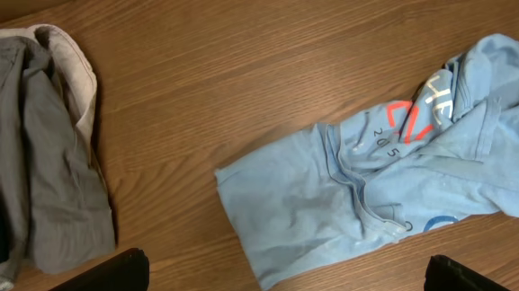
the light blue T-shirt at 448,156 left-right relation to gripper: Right.
gap fingertips the grey garment at 52,192: 34.7 cm.
the light blue T-shirt ahead of fingertips along the approach axis: 25.5 cm.
